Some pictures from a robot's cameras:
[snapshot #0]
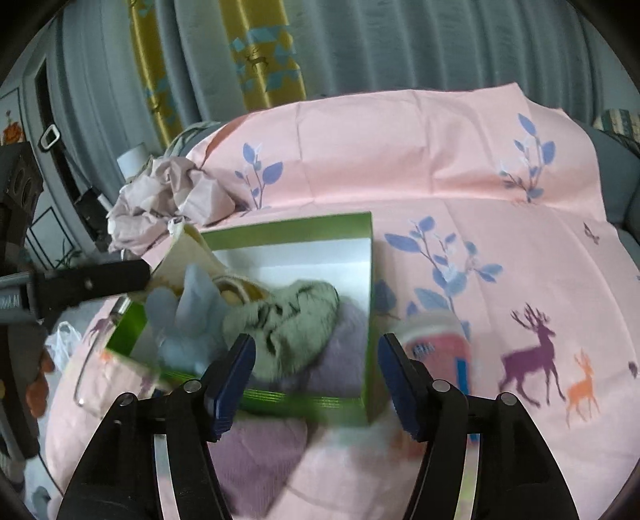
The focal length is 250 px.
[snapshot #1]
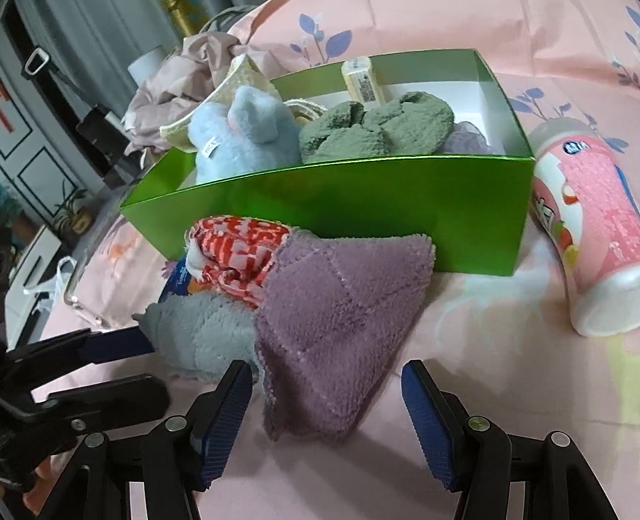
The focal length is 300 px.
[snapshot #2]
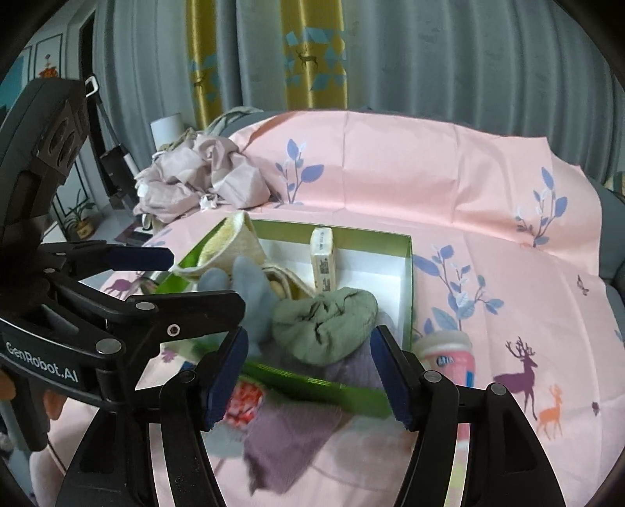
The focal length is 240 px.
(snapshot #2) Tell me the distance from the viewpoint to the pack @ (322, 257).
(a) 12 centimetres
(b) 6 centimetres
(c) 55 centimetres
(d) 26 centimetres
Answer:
(d) 26 centimetres
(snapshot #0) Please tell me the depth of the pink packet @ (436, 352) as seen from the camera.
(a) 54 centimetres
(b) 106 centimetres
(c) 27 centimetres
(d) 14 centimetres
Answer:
(d) 14 centimetres
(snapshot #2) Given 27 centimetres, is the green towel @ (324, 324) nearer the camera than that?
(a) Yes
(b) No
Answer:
(a) Yes
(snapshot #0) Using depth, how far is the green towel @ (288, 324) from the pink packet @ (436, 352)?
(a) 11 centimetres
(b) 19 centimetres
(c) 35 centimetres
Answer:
(a) 11 centimetres
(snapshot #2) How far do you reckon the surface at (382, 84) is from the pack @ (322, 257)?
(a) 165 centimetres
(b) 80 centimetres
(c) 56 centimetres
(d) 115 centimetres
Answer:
(b) 80 centimetres
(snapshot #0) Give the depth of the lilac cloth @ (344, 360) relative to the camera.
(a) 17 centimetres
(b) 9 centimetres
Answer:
(a) 17 centimetres
